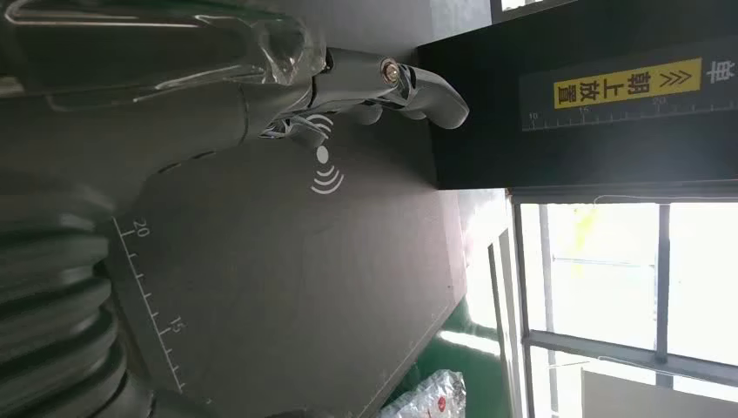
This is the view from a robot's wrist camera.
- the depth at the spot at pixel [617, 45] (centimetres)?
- About 27.7cm
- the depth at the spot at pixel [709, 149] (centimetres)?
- About 26.6cm
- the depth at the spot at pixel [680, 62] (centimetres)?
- About 26.0cm
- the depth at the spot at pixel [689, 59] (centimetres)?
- About 25.7cm
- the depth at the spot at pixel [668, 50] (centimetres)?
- About 26.1cm
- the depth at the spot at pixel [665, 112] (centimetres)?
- About 27.4cm
